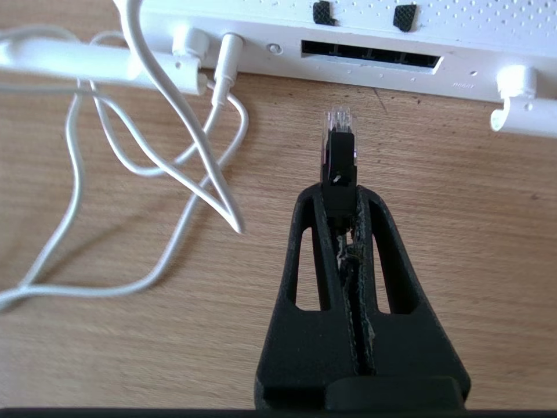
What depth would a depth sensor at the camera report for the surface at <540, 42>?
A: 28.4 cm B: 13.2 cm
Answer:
B
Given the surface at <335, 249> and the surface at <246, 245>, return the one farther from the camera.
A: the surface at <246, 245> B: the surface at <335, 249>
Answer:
A
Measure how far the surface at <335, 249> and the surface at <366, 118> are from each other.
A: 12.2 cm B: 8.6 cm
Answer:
B
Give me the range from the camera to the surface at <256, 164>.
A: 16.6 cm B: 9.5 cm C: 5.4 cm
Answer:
A
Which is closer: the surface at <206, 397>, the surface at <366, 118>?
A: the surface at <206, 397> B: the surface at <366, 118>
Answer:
A
